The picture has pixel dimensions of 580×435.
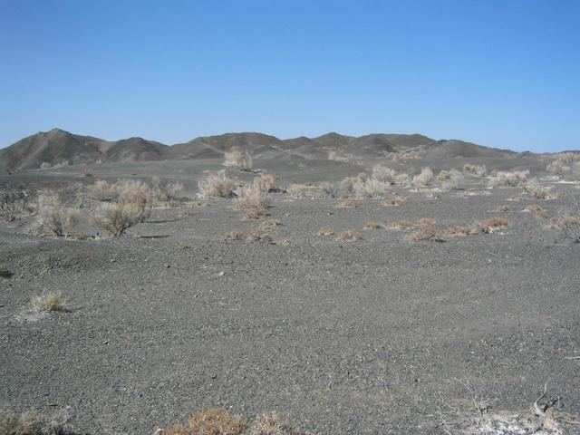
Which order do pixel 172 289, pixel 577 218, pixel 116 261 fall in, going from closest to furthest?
pixel 172 289
pixel 116 261
pixel 577 218

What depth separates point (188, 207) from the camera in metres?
28.5

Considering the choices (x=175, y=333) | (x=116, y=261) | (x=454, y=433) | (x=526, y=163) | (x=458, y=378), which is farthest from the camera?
(x=526, y=163)

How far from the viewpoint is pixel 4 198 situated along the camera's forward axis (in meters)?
31.3

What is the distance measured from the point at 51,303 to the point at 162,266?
3695 mm

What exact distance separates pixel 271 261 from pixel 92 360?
6630mm

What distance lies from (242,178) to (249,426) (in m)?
39.8

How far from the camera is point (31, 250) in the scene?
13.3 m

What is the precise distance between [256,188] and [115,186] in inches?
365

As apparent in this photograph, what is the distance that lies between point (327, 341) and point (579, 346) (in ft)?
11.1

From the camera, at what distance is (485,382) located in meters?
6.52

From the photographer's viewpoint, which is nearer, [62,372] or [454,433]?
[454,433]

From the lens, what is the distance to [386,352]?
24.7 feet

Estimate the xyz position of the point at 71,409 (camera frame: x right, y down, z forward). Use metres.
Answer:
(-2.28, 2.00, 5.95)

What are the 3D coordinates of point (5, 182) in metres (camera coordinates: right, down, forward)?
(-17.00, -2.09, 34.12)

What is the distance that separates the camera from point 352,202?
26766 mm

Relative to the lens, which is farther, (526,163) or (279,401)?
(526,163)

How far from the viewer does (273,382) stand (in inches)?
260

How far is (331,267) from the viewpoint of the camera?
42.8 feet

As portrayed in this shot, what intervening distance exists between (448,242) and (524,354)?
8.92 meters

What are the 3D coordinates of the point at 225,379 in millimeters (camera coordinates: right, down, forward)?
(-765, 1909, 6730)

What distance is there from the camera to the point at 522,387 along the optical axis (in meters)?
6.36

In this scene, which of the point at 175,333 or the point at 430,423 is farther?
the point at 175,333
